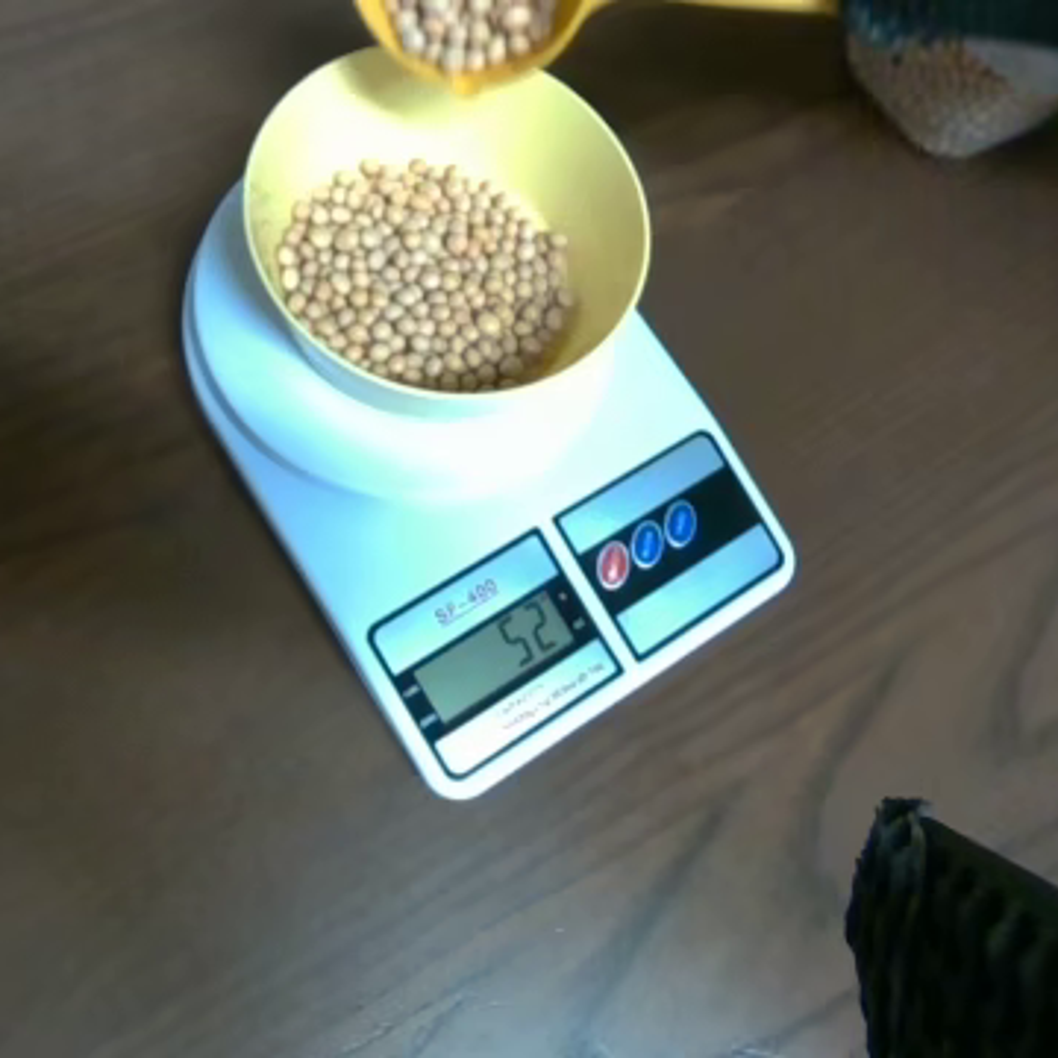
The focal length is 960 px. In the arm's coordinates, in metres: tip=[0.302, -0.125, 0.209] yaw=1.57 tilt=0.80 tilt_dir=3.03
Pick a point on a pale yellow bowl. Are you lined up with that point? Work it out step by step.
Pale yellow bowl: pixel (524, 136)
Going straight down, the gripper lands at: (324, 861)
Error right in the image ~ 0.053 m
Error up in the image ~ 0.221 m
Image right, in the arm's axes = (cos(yaw), sin(yaw)) = (cos(1.57), sin(1.57)) = (0.001, 1.000)
Image up, in the arm's axes = (-sin(yaw), cos(yaw)) = (-1.000, 0.001)
Move = error right * image right + error up * image up = 0.053 * (0.001, 1.000) + 0.221 * (-1.000, 0.001) = (-0.221, 0.053) m
Goal = tip + move = (0.302, -0.125) + (-0.221, 0.053) = (0.081, -0.072) m
Distance to move = sqrt((-0.221)**2 + 0.053**2) = 0.227 m
Lined up (within 0.02 m)? 0.227 >= 0.02, so no
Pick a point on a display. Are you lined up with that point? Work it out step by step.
Display: pixel (524, 636)
Going straight down, the gripper lands at: (324, 861)
Error right in the image ~ 0.061 m
Error up in the image ~ 0.069 m
Image right, in the arm's axes = (cos(yaw), sin(yaw)) = (cos(1.57), sin(1.57)) = (0.001, 1.000)
Image up, in the arm's axes = (-sin(yaw), cos(yaw)) = (-1.000, 0.001)
Move = error right * image right + error up * image up = 0.061 * (0.001, 1.000) + 0.069 * (-1.000, 0.001) = (-0.069, 0.061) m
Goal = tip + move = (0.302, -0.125) + (-0.069, 0.061) = (0.233, -0.064) m
Distance to move = sqrt((-0.069)**2 + 0.061**2) = 0.092 m
Lined up (within 0.02 m)? 0.092 >= 0.02, so no
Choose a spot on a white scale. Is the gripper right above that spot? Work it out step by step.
White scale: pixel (536, 545)
Going straight down, the gripper lands at: (324, 861)
Error right in the image ~ 0.065 m
Error up in the image ~ 0.099 m
Image right, in the arm's axes = (cos(yaw), sin(yaw)) = (cos(1.57), sin(1.57)) = (0.001, 1.000)
Image up, in the arm's axes = (-sin(yaw), cos(yaw)) = (-1.000, 0.001)
Move = error right * image right + error up * image up = 0.065 * (0.001, 1.000) + 0.099 * (-1.000, 0.001) = (-0.099, 0.065) m
Goal = tip + move = (0.302, -0.125) + (-0.099, 0.065) = (0.203, -0.060) m
Distance to move = sqrt((-0.099)**2 + 0.065**2) = 0.118 m
Lined up (within 0.02 m)? 0.118 >= 0.02, so no
